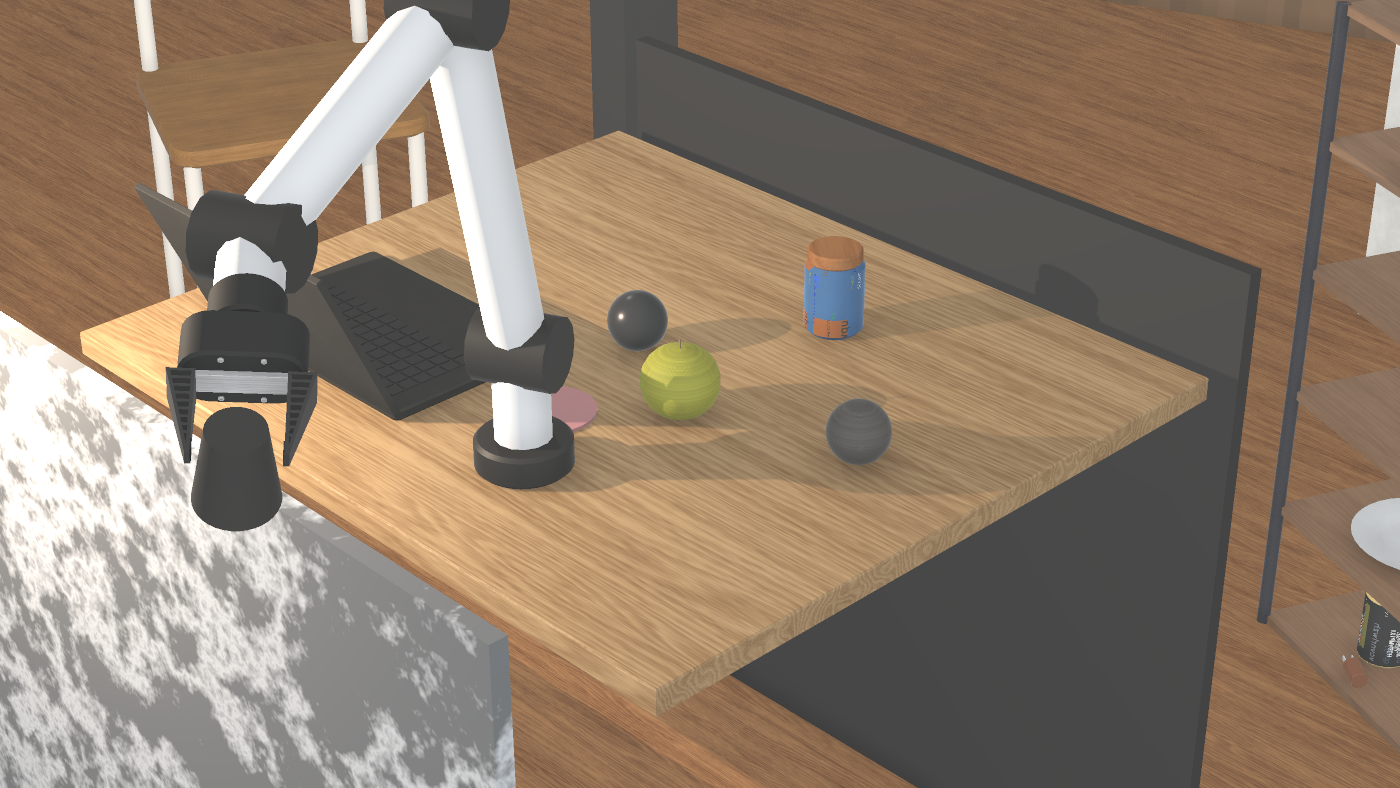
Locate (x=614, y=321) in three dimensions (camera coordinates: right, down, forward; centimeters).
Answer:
(-9.2, -7.8, 265.4)

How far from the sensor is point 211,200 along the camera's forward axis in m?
2.072

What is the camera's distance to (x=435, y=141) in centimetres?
521.7

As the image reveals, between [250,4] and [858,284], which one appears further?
[250,4]

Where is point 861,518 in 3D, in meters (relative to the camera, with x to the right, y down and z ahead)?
(0.157, 0.121, 2.386)

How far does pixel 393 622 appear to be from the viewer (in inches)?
80.71

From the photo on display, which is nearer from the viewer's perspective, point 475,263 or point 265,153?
point 475,263

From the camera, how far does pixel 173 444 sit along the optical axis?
2.234 m

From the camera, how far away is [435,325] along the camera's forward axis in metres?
2.715

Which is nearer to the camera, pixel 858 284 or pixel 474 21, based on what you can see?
pixel 474 21

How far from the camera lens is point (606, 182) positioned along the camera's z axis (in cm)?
307.4

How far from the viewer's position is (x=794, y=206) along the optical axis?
9.877ft

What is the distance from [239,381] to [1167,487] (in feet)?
4.005

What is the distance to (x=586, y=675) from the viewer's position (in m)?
3.537

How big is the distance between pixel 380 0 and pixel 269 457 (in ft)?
13.821

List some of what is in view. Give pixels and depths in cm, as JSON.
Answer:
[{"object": "jar", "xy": [834, 288], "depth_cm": 266.8}]

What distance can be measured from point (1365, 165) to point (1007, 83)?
2329mm

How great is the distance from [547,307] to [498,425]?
1.214ft
